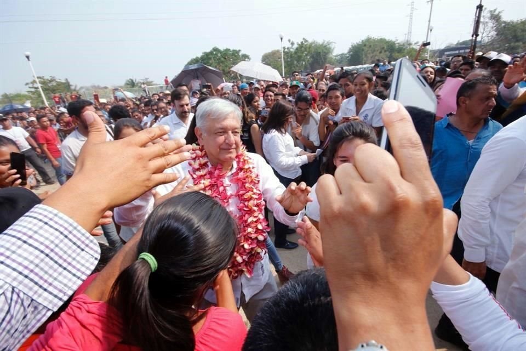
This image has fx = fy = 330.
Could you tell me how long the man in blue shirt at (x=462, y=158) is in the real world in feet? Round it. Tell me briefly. 5 ft, roughly.
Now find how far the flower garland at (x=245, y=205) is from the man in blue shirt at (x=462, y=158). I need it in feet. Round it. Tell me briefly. Looks like 4 ft.
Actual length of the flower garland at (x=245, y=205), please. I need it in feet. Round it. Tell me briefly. Best guess, 2 ft.
